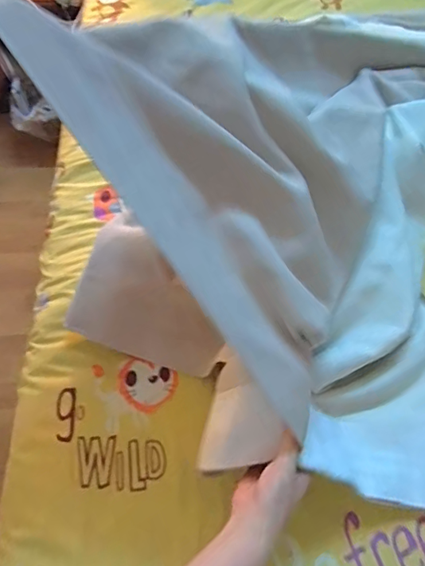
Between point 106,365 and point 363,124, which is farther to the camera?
point 106,365

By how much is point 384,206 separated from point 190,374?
1.256 feet

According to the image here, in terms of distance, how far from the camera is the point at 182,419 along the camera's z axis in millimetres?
678

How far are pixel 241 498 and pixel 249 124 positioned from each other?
16.36 inches

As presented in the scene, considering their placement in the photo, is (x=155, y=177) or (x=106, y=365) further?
(x=106, y=365)

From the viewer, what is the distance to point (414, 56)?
80.8 cm

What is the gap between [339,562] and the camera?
642 millimetres

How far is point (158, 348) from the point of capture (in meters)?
0.705

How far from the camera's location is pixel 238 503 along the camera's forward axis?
536 millimetres

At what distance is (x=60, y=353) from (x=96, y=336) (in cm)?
5.7

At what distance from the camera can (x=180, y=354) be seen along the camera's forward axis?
698 mm

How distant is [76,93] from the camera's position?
1.336 feet

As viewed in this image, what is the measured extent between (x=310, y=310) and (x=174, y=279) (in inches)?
8.89

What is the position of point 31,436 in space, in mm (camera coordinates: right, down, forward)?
(-253, 199, 682)

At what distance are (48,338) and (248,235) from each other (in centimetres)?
37.4

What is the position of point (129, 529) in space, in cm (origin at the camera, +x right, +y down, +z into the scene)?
(-10.5, 28.9, 64.0)

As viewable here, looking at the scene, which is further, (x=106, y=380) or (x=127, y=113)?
(x=106, y=380)

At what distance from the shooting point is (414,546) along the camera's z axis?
653 mm

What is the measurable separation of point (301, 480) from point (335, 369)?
5.77 inches

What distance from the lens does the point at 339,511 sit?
0.664 metres

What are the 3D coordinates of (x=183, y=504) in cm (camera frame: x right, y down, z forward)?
(-3.9, 26.4, 64.8)

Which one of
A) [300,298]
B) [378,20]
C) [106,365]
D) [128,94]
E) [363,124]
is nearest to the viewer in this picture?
[128,94]

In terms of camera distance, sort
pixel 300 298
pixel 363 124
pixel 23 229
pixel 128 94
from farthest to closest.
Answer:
pixel 23 229 → pixel 363 124 → pixel 300 298 → pixel 128 94
